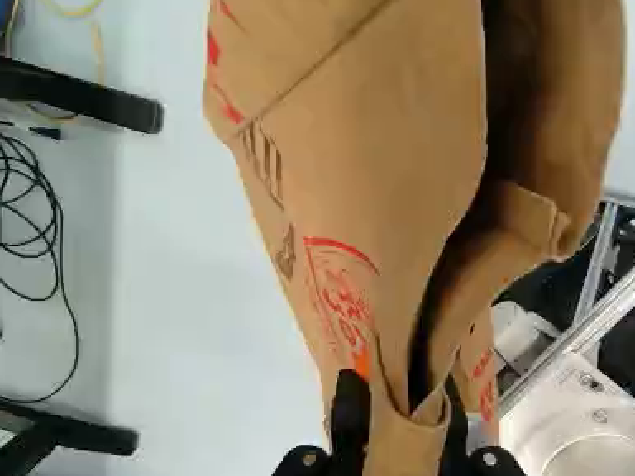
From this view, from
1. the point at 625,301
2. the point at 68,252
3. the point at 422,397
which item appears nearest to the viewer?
the point at 422,397

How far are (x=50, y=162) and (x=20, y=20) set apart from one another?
28.4cm

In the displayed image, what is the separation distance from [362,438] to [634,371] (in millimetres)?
418

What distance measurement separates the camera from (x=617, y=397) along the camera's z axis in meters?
0.333

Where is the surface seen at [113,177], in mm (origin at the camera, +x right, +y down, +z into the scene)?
(-452, -128, 1028)

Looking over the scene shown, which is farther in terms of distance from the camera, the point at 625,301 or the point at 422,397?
the point at 625,301

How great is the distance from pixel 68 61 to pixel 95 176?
0.766ft

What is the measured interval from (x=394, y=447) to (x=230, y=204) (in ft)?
3.029

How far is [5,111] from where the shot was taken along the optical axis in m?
1.034

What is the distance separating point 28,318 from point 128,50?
724 mm

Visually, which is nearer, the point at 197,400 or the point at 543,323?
the point at 543,323

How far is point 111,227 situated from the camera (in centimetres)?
105.6

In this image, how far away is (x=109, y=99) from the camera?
0.945 metres

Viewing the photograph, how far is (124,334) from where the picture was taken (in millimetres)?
1117

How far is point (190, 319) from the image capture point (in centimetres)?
107.4

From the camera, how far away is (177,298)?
1.067 m

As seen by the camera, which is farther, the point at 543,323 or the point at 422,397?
the point at 543,323

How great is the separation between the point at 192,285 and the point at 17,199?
43.6cm

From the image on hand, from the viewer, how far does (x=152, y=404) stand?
1.152m

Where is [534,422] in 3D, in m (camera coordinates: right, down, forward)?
(0.224, 0.192, 0.356)

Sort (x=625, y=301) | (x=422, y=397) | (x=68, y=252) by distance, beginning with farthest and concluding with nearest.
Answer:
(x=68, y=252) > (x=625, y=301) > (x=422, y=397)

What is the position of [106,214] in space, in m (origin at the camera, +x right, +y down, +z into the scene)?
(-0.482, -0.047, 1.051)

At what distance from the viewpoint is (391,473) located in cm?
9.8
